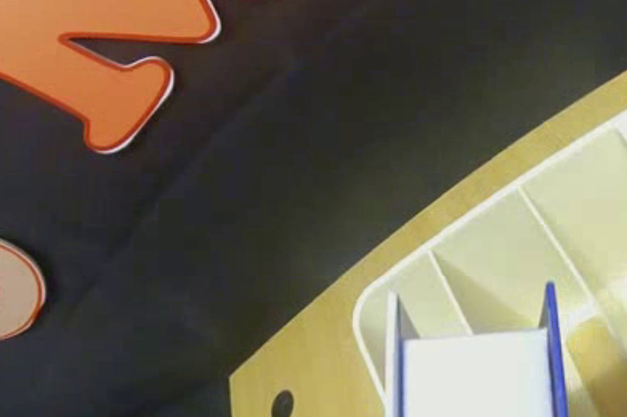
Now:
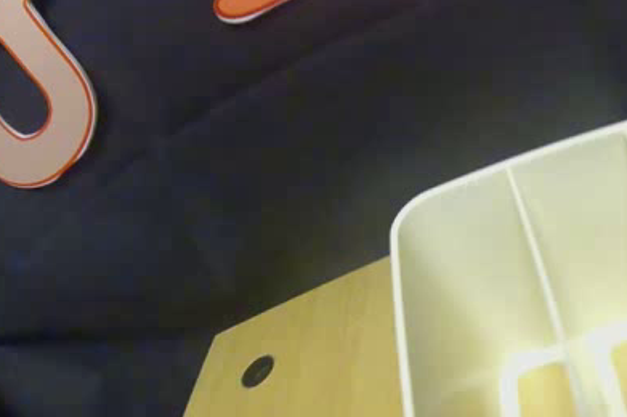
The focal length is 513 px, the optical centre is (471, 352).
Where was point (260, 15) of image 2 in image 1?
[136, 135]
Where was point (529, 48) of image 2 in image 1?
[400, 68]
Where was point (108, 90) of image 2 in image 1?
[33, 245]
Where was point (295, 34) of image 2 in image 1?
[178, 135]
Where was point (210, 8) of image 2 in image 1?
[84, 147]
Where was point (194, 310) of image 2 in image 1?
[203, 368]
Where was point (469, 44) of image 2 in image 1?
[341, 85]
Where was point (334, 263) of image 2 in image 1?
[309, 291]
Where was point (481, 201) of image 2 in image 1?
[416, 281]
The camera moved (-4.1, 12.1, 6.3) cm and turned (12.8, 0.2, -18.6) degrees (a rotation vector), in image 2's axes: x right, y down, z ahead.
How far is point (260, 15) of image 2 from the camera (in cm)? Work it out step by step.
Match in image 1: (136, 135)
Lens distortion: too large to triangulate
Depth by eye: about 35.3 cm
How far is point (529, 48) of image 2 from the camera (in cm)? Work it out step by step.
Match in image 1: (400, 68)
Lens distortion: too large to triangulate
Depth by eye: about 42.1 cm
